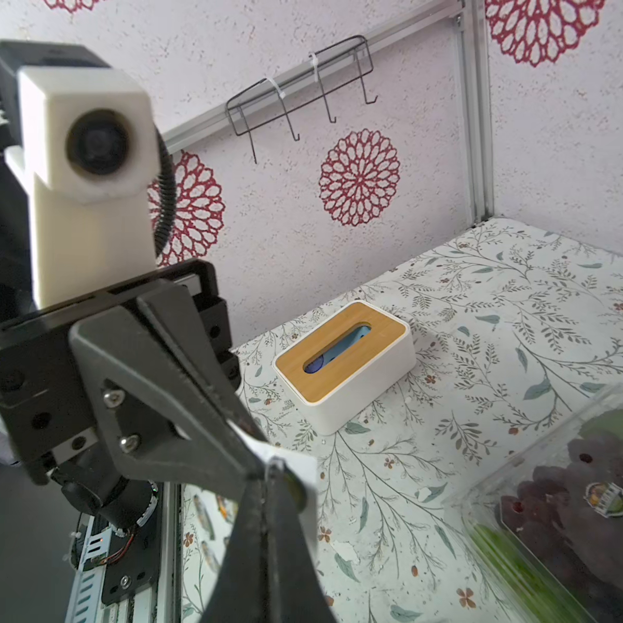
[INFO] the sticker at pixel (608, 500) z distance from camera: 239 millimetres
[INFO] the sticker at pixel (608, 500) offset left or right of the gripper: 233 millimetres to the right
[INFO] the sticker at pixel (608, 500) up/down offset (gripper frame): 131 millimetres down
